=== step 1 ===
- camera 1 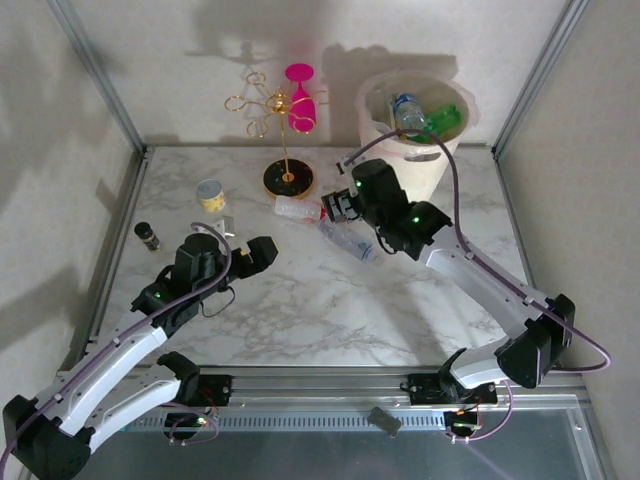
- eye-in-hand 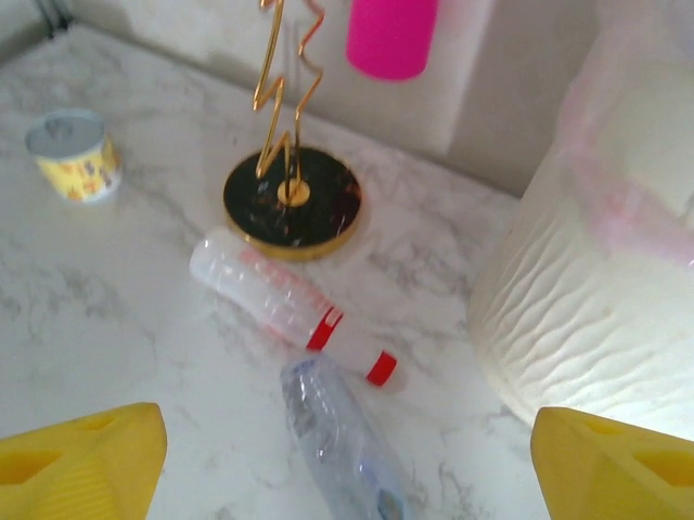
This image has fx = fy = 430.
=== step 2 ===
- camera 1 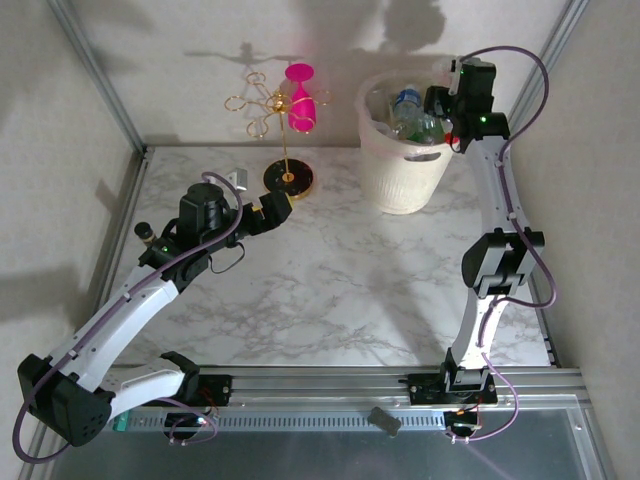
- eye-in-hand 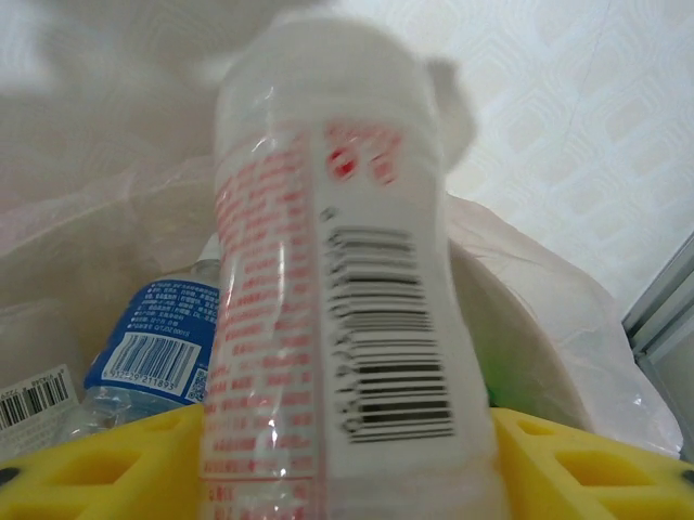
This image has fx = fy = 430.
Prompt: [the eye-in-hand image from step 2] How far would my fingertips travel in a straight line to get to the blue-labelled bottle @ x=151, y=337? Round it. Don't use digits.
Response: nine centimetres

